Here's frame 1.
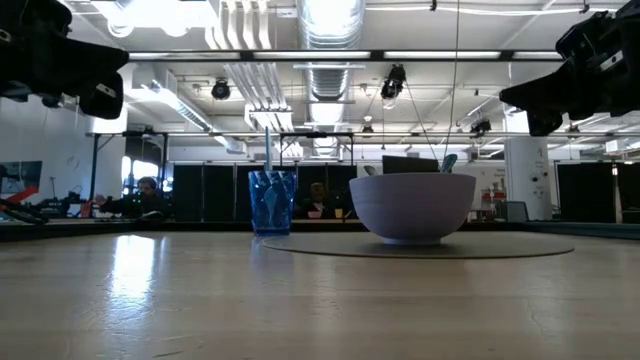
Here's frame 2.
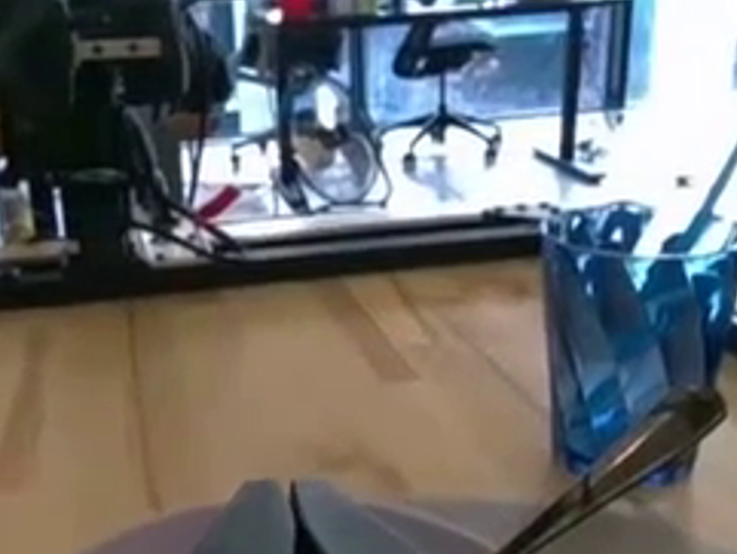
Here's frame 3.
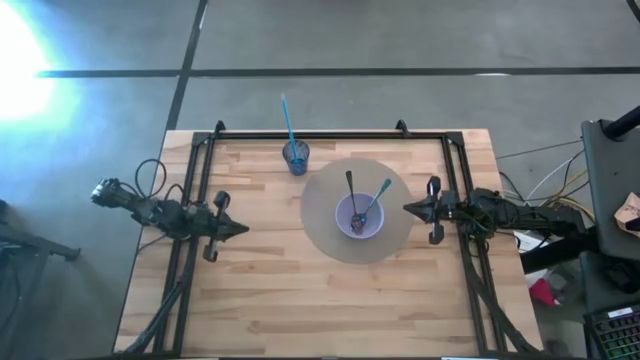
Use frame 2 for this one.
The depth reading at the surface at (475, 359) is 62.5cm.
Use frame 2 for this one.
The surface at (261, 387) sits 58.4cm from the camera.
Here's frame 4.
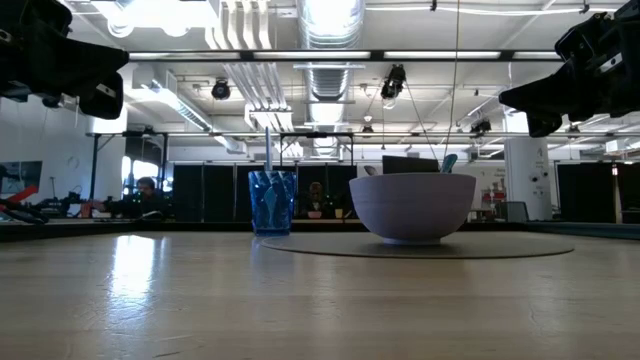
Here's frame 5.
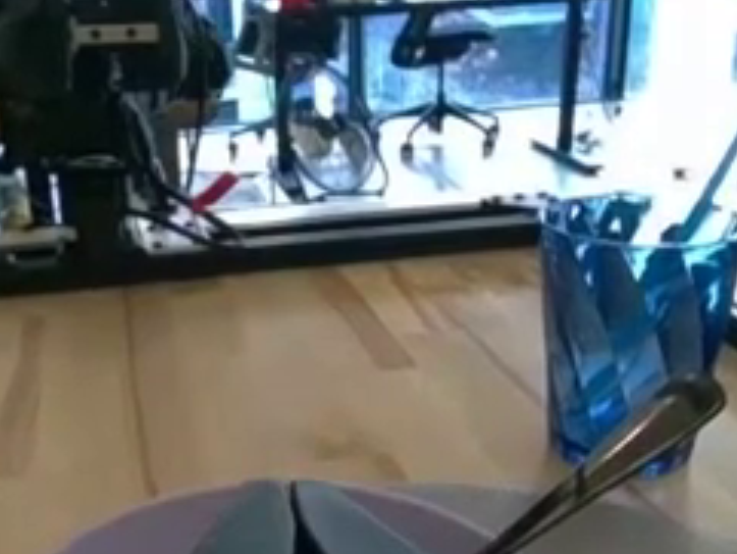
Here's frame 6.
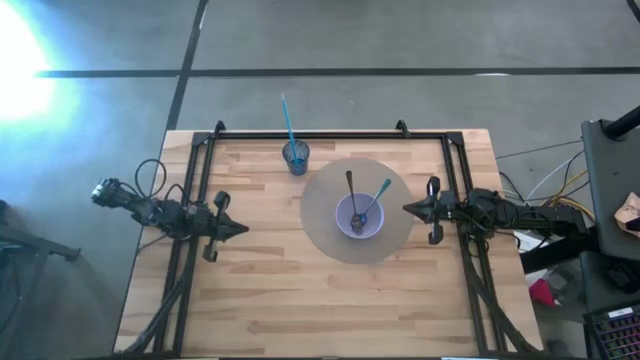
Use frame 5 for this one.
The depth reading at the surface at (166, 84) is 57.8cm.
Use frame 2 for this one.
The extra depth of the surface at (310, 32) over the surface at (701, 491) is 394.4cm.
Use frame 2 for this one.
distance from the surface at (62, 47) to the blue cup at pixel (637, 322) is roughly 33.4cm
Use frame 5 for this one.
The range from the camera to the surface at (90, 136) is 69.4cm.
